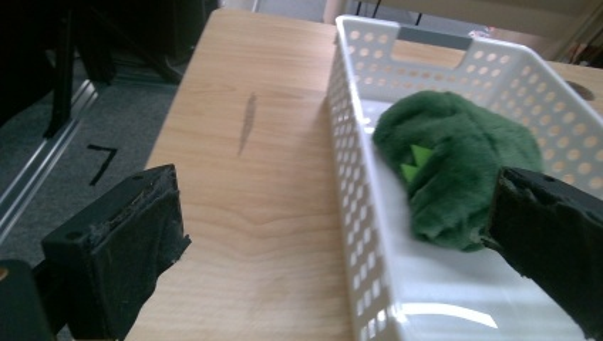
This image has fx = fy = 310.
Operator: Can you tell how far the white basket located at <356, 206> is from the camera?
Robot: 7.7 in.
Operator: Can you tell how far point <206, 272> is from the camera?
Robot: 7.9 in.
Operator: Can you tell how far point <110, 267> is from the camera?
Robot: 2.4 in.
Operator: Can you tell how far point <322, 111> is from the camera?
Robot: 12.9 in.
